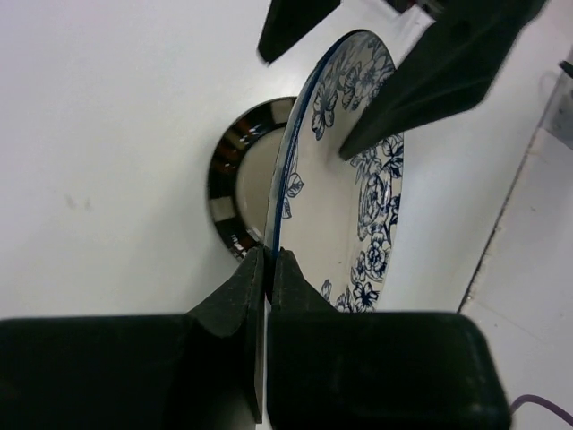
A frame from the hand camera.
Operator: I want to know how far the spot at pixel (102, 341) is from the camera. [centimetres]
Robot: 3.2 centimetres.
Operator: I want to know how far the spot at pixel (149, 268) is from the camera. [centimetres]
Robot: 38.8 centimetres.
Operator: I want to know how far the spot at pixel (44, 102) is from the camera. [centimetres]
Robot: 37.6 centimetres.
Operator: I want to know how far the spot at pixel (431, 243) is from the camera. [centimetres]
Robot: 46.8 centimetres.
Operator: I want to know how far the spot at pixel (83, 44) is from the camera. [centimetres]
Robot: 38.8 centimetres.
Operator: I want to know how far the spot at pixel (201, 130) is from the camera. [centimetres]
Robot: 41.3 centimetres.
